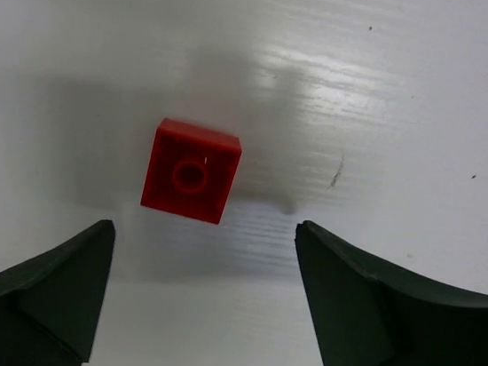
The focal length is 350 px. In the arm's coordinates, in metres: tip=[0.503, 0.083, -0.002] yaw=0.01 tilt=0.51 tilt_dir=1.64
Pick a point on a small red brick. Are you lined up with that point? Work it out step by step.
Small red brick: pixel (190, 171)
Where the gripper would land: (205, 214)
Error right in the picture: about -0.004 m
Error up in the picture: about 0.027 m
Picture right, in the arm's axes = (cos(yaw), sin(yaw)) = (cos(0.01), sin(0.01)) = (1.000, 0.010)
Picture up, in the arm's axes = (-sin(yaw), cos(yaw)) = (-0.010, 1.000)
Move = error right * picture right + error up * picture up = -0.004 * (1.000, 0.010) + 0.027 * (-0.010, 1.000) = (-0.004, 0.027) m
New position = tip + move = (0.503, 0.083) + (-0.004, 0.027) = (0.499, 0.110) m
Distance to move = sqrt((-0.004)^2 + 0.027^2) = 0.027 m
Lined up (within 0.02 m)? 0.027 >= 0.02, so no
